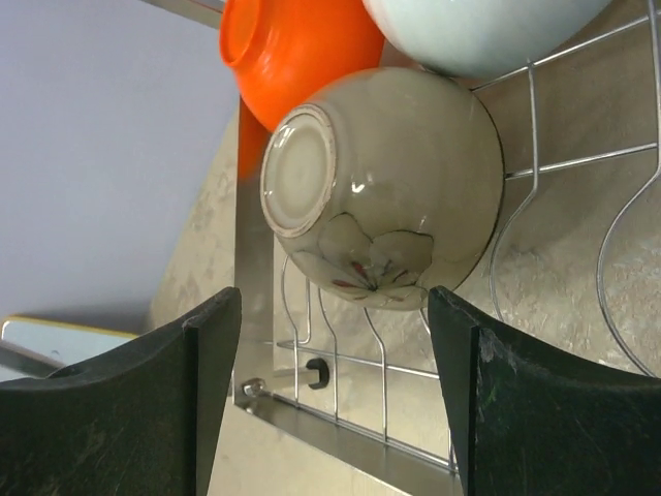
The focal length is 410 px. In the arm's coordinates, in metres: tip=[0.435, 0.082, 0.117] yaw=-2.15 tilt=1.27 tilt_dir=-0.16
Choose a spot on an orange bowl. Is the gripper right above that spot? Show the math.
Orange bowl: pixel (285, 49)
Spot straight below the gripper: (374, 298)
Error right in the image ≈ -0.039 m
Error up in the image ≈ 0.125 m
Image right, in the arm's axes = (cos(yaw), sin(yaw)) = (cos(-2.15), sin(-2.15)) = (-0.547, -0.837)
Image up, in the arm's axes = (-sin(yaw), cos(yaw)) = (0.837, -0.547)
Move = error right × image right + error up × image up = -0.039 × (-0.547, -0.837) + 0.125 × (0.837, -0.547) = (0.126, -0.036) m
New position = tip + move = (0.435, 0.082) + (0.126, -0.036) = (0.561, 0.046) m
Length of the move = √(0.126² + (-0.036)²) = 0.131 m
Lined up (within 0.02 m)? 0.131 ≥ 0.02, so no
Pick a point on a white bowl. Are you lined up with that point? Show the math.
White bowl: pixel (467, 38)
Spot straight below the gripper: (374, 298)
Error right in the image ≈ 0.046 m
Error up in the image ≈ 0.090 m
Image right, in the arm's axes = (cos(yaw), sin(yaw)) = (cos(-2.15), sin(-2.15)) = (-0.547, -0.837)
Image up, in the arm's axes = (-sin(yaw), cos(yaw)) = (0.837, -0.547)
Move = error right × image right + error up × image up = 0.046 × (-0.547, -0.837) + 0.090 × (0.837, -0.547) = (0.050, -0.088) m
New position = tip + move = (0.435, 0.082) + (0.050, -0.088) = (0.485, -0.006) m
Length of the move = √(0.050² + (-0.088)²) = 0.101 m
Lined up (within 0.02 m)? 0.101 ≥ 0.02, so no
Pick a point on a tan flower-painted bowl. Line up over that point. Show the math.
Tan flower-painted bowl: pixel (382, 171)
Spot straight below the gripper: (374, 298)
Error right in the image ≈ 0.024 m
Error up in the image ≈ 0.041 m
Image right, in the arm's axes = (cos(yaw), sin(yaw)) = (cos(-2.15), sin(-2.15)) = (-0.547, -0.837)
Image up, in the arm's axes = (-sin(yaw), cos(yaw)) = (0.837, -0.547)
Move = error right × image right + error up × image up = 0.024 × (-0.547, -0.837) + 0.041 × (0.837, -0.547) = (0.021, -0.043) m
New position = tip + move = (0.435, 0.082) + (0.021, -0.043) = (0.456, 0.039) m
Length of the move = √(0.021² + (-0.043)²) = 0.048 m
Lined up to begin with (within 0.02 m)? 0.048 ≥ 0.02, so no
